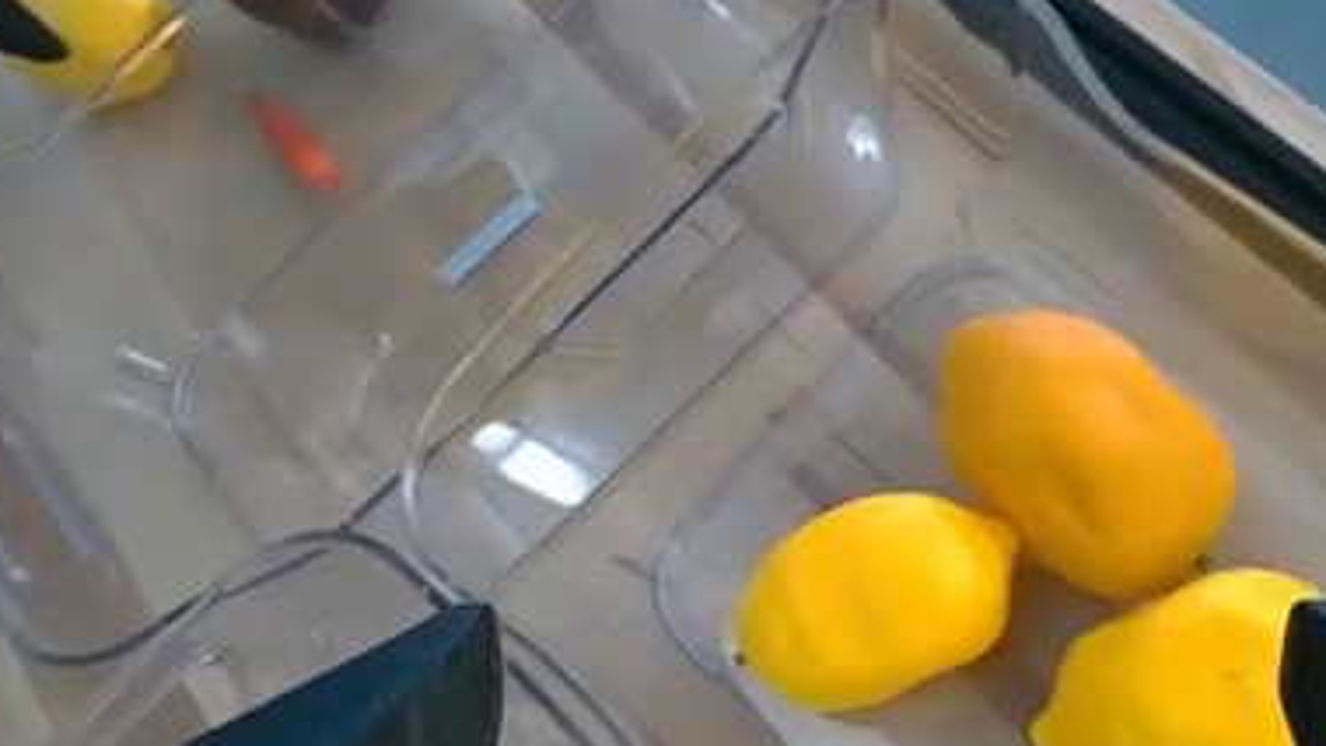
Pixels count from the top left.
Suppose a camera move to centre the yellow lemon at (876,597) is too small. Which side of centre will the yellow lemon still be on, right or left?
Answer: right
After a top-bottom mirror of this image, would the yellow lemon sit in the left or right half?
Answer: right
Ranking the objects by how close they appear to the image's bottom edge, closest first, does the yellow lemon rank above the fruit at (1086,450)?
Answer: yes
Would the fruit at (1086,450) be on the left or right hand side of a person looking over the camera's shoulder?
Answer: right
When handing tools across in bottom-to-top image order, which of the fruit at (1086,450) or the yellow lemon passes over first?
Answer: the yellow lemon
